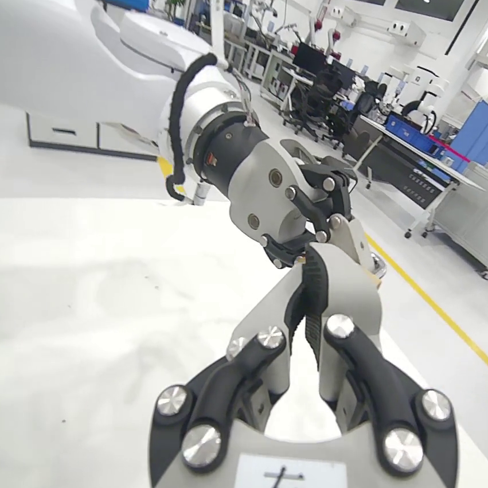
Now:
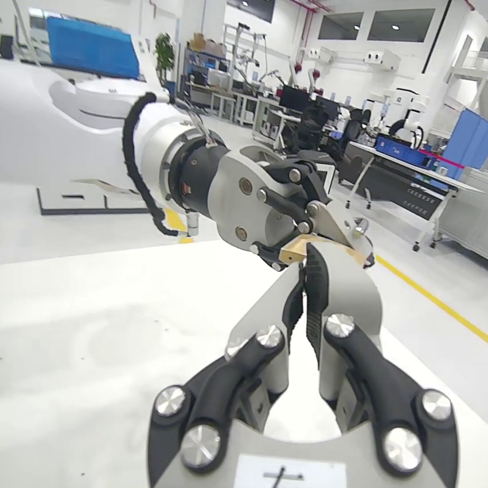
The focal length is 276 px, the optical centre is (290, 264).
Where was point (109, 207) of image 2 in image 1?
[101, 147]
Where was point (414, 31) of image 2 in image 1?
[445, 7]
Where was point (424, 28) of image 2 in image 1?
[455, 7]
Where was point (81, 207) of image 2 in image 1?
[72, 143]
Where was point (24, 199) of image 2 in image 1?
[13, 126]
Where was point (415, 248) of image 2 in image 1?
[407, 235]
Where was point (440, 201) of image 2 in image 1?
[440, 192]
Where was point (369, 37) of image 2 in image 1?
[397, 5]
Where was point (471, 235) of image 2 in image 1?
[463, 231]
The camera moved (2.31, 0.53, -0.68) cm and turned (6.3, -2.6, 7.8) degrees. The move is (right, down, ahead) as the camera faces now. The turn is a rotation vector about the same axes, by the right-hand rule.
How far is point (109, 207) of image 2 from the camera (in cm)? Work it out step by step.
Same point in image 1: (101, 147)
Lens distortion: too large to triangulate
Estimated depth ~ 219.5 cm
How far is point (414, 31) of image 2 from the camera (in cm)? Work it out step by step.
Same point in image 1: (445, 7)
Lens distortion: too large to triangulate
Estimated depth ~ 527.5 cm
